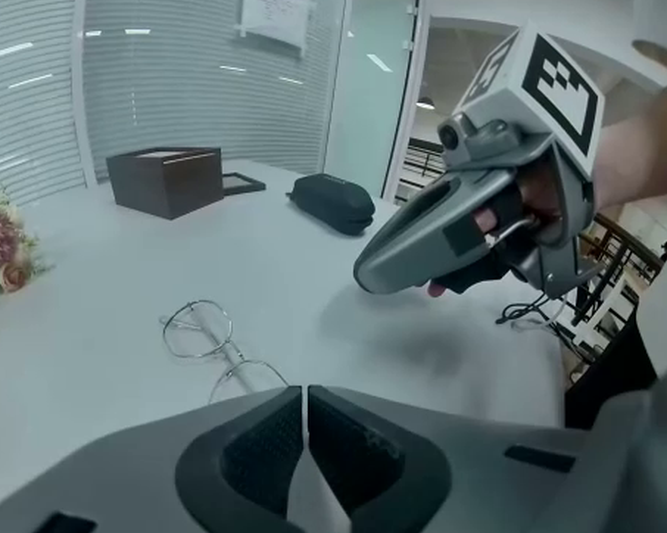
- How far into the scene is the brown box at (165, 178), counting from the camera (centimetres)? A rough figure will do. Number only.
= 25
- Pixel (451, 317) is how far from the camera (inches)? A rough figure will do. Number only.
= 8
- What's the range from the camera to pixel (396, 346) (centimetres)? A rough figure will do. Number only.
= 17
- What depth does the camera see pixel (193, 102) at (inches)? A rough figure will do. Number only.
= 23
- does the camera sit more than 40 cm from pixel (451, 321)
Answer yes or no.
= no
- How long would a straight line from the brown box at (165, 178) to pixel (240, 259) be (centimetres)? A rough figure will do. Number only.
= 18
